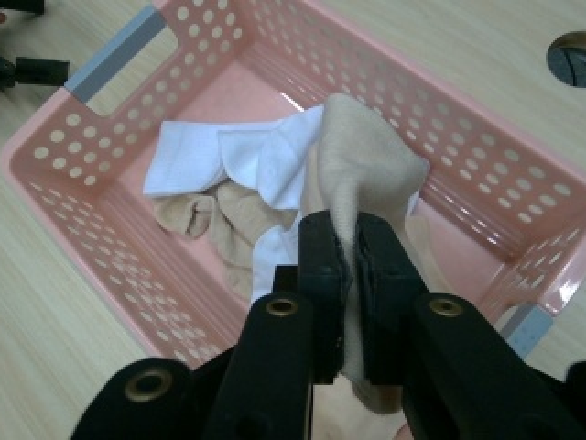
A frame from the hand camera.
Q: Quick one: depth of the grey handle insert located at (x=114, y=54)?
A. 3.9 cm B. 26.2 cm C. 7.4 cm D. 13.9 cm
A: B
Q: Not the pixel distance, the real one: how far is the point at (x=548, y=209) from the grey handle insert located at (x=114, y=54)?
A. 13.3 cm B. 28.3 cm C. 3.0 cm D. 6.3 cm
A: B
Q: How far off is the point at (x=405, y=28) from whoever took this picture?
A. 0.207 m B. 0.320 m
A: B
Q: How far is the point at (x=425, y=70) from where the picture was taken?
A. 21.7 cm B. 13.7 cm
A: A
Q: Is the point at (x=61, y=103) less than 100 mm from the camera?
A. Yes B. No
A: B
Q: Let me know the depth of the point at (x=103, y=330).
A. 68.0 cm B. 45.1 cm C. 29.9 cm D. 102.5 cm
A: C
